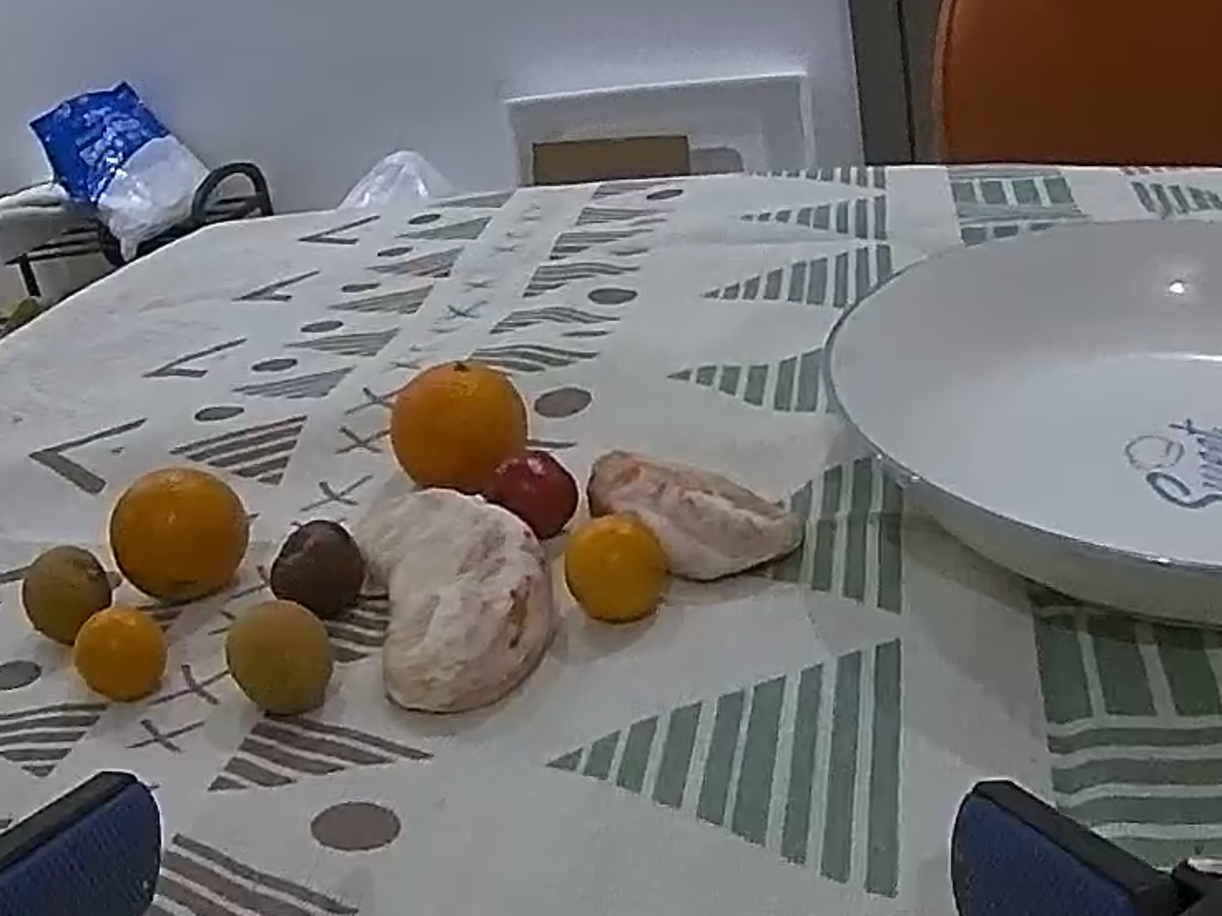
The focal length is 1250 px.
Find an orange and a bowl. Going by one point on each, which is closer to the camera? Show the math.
Orange: pixel (463, 416), depth ≈ 35.8 cm
Bowl: pixel (1182, 423), depth ≈ 32.3 cm
Depths: 32.3 < 35.8
Answer: bowl
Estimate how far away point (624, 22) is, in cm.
176.5
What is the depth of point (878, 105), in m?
1.704
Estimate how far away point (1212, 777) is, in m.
0.216
